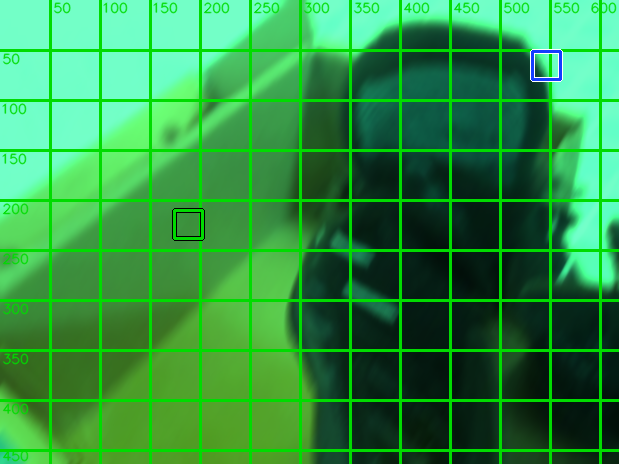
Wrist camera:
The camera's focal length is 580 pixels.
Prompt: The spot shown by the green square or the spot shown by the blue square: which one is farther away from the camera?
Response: spot shown by the blue square

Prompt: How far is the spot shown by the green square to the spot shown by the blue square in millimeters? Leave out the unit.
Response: 390

